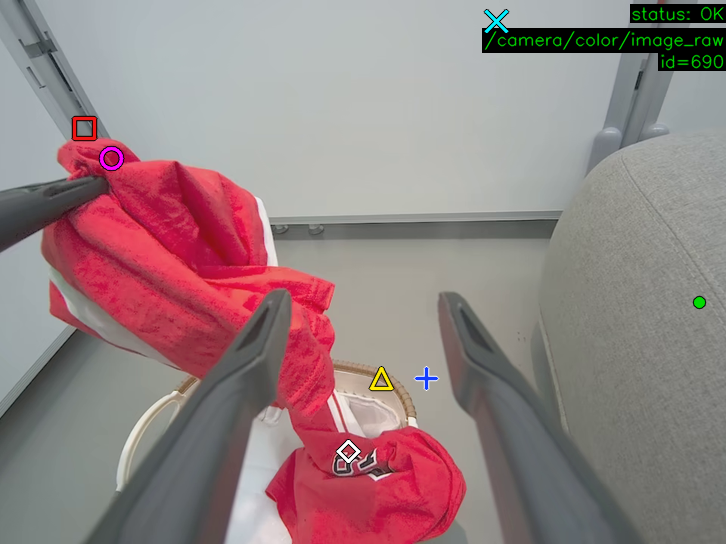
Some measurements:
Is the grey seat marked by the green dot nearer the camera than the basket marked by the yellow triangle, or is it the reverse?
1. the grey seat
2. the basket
1
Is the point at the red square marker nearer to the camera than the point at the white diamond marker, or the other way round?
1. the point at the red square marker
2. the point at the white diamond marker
2
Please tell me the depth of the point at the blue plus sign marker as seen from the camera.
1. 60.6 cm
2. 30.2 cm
1
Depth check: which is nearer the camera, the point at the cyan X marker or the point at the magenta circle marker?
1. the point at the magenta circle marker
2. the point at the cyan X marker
1
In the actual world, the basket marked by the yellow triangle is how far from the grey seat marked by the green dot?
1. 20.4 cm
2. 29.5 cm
2
